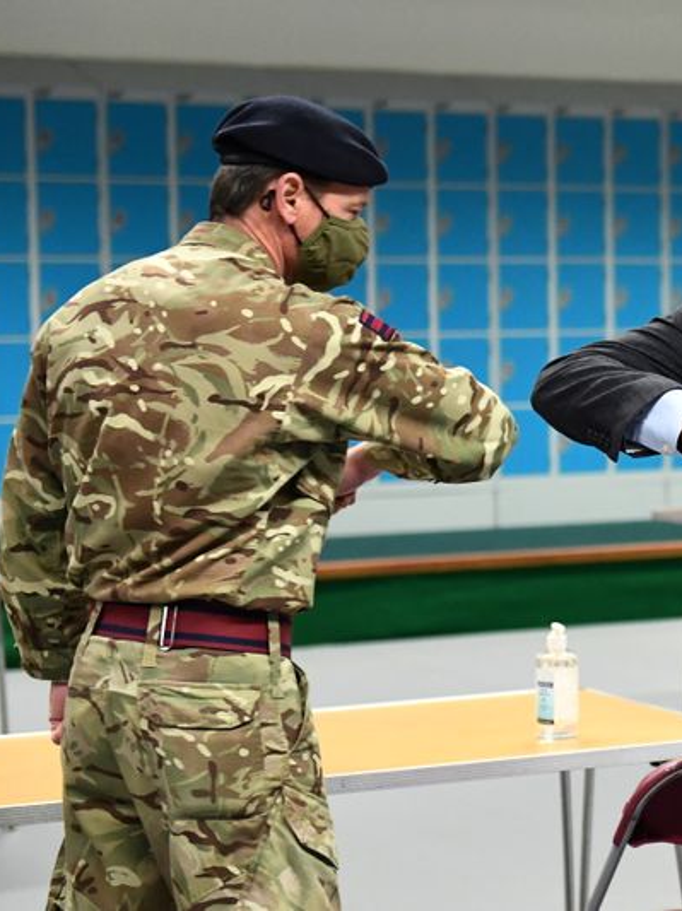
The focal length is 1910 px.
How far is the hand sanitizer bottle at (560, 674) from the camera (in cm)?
317.2
